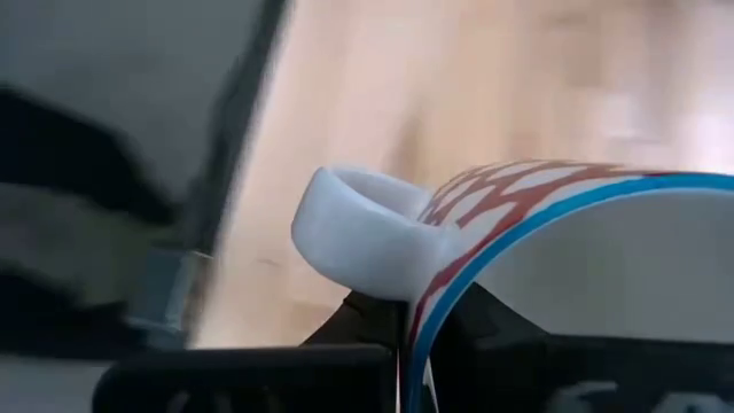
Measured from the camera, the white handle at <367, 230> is 3 inches away.
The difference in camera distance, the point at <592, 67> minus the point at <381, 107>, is 2 inches.
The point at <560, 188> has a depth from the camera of 3 inches.
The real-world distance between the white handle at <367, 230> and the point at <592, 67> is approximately 14 inches.
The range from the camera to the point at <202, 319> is 9 inches.
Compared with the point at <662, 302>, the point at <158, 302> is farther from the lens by 3 inches.
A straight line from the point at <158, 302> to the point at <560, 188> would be 8 inches long.
